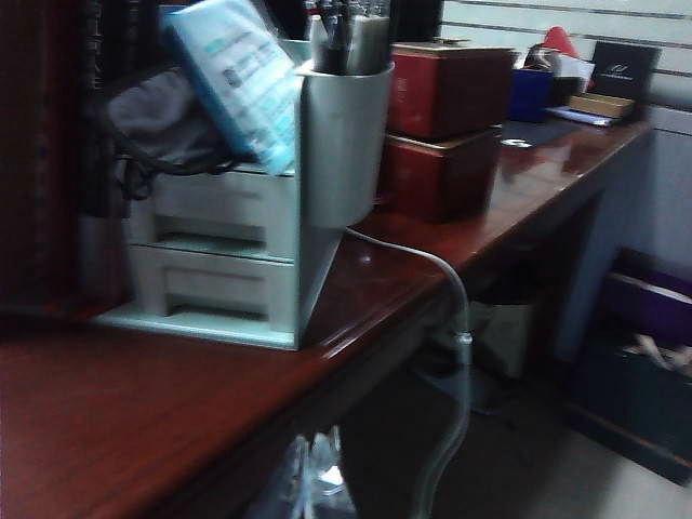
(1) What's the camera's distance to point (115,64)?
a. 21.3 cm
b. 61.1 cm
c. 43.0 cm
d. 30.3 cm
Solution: d
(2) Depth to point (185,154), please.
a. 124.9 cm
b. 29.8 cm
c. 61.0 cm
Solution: b
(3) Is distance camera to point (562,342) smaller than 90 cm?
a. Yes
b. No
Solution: b
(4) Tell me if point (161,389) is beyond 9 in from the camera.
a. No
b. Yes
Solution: b
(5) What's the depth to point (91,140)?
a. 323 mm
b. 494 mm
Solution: a
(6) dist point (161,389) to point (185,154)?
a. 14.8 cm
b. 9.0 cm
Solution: a
